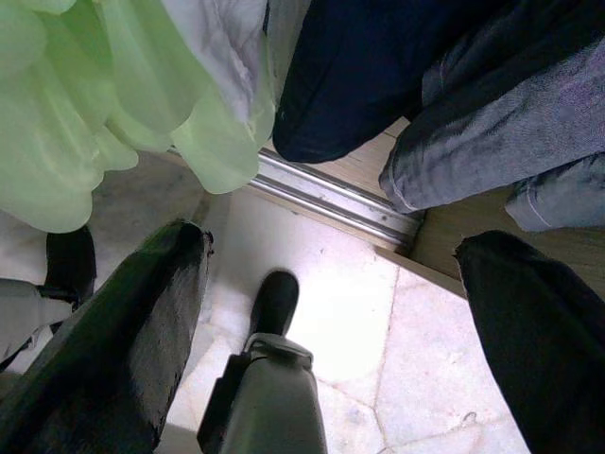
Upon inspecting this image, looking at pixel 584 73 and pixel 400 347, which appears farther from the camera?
pixel 400 347

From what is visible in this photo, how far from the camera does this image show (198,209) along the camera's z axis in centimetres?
64.3

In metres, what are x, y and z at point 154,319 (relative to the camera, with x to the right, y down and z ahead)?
(-0.025, 0.016, 0.066)

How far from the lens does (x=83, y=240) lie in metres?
0.630

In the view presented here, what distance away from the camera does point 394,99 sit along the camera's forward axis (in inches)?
11.67

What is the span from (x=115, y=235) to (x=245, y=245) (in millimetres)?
211

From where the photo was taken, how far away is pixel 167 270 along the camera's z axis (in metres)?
0.072

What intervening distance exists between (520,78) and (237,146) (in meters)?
0.203

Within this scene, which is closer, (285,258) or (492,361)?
(492,361)

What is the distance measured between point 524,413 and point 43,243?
2.317 feet

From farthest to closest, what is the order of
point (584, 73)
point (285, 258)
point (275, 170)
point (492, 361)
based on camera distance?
point (285, 258) → point (275, 170) → point (584, 73) → point (492, 361)

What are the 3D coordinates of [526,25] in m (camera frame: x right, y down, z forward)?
(0.113, -0.099, 0.192)

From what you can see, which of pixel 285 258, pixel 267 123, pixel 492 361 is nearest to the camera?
pixel 492 361

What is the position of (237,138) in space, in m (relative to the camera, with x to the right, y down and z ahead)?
(-0.050, -0.067, 0.305)

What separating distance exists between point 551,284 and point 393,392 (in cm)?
72.3

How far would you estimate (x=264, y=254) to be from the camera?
0.676 metres

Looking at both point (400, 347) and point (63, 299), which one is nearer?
point (63, 299)

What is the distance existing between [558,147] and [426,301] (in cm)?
57.2

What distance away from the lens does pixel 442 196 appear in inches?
9.81

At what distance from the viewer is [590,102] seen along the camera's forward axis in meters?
0.148

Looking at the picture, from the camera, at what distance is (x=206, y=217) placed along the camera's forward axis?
0.671m

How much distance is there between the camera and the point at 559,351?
0.211 ft

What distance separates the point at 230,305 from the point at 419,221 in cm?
34.9
